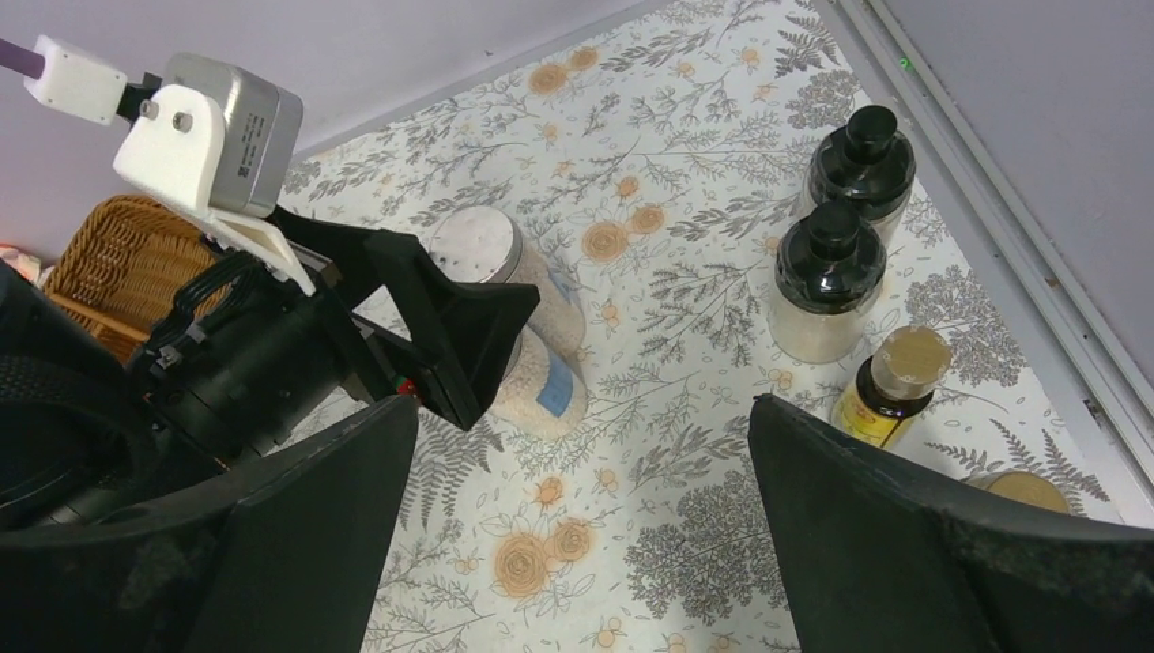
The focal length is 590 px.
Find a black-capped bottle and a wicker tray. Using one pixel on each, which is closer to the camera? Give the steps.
Black-capped bottle: pixel (863, 166), depth ≈ 33.8 cm
Wicker tray: pixel (134, 257), depth ≈ 63.9 cm
Depths: 33.8 < 63.9
Closer to the camera: black-capped bottle
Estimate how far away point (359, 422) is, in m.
0.119
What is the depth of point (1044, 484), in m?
0.231
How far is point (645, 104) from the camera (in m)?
0.542
